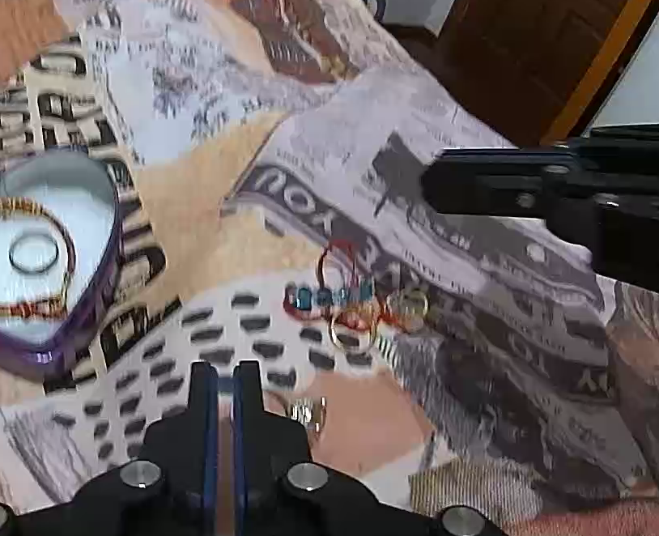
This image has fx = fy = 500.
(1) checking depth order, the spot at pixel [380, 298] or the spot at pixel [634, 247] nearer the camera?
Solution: The spot at pixel [634, 247] is closer to the camera.
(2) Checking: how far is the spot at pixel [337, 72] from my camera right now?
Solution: Approximately 0.42 m.
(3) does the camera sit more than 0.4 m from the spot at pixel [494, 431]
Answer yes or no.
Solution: No.
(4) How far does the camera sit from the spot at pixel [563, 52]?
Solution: It's 1.63 m away.
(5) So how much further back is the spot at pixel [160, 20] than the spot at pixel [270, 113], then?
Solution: The spot at pixel [160, 20] is farther by 0.09 m.
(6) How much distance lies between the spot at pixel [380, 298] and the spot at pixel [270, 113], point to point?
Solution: Roughly 0.13 m.
